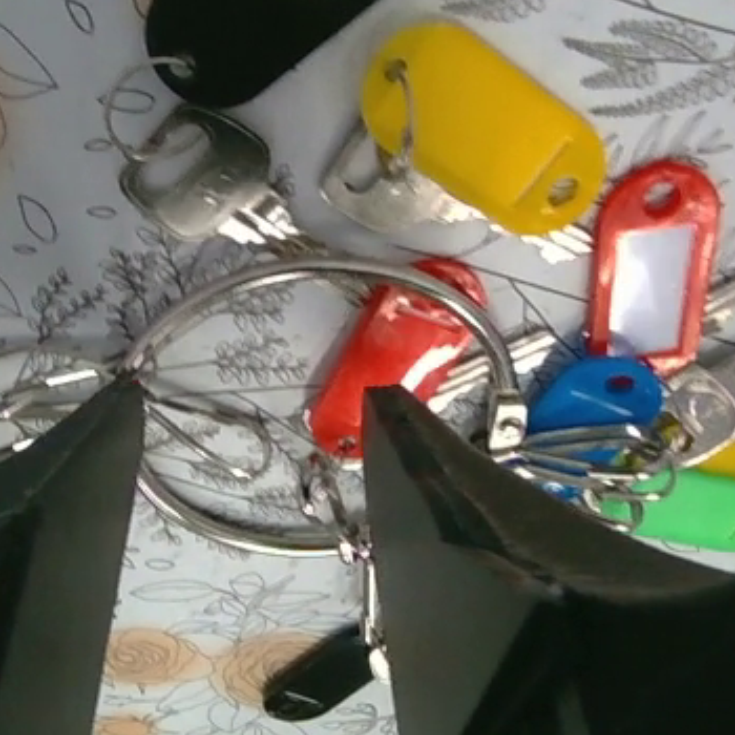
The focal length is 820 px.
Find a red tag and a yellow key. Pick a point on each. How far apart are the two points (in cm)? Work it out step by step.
Red tag: at (656, 229), depth: about 14.9 cm
Yellow key: at (517, 156), depth: about 13.7 cm
Gap across the image: about 3.1 cm
Depth gap = 14.9 - 13.7 = 1.2 cm
Straight-line distance = sqrt(gap across the image^2 + depth gap^2) = sqrt(3.1^2 + 1.2^2) = 3.3 cm
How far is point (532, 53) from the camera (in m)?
0.131
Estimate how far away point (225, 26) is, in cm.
12.2
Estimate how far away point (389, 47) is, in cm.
12.6
